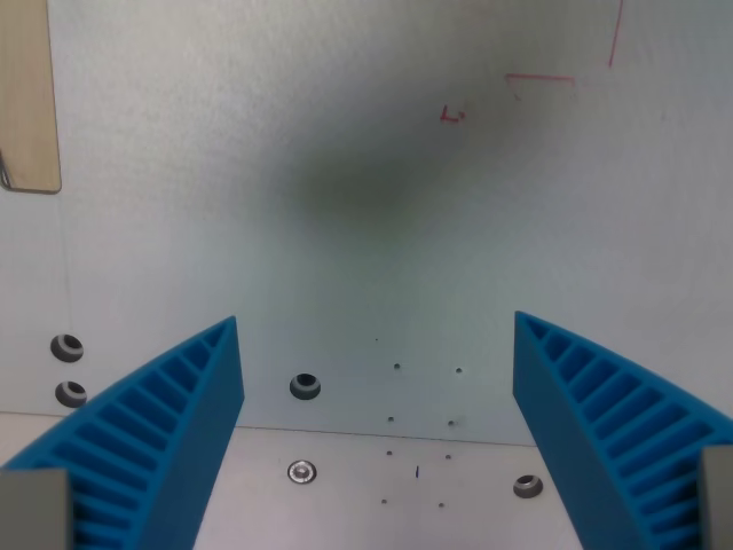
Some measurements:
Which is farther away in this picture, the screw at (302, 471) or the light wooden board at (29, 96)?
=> The screw is farther.
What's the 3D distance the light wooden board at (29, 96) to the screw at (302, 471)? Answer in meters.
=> approx 0.261 m
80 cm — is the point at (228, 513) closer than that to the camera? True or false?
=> True
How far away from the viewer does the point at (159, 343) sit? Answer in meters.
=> The depth is 0.398 m.
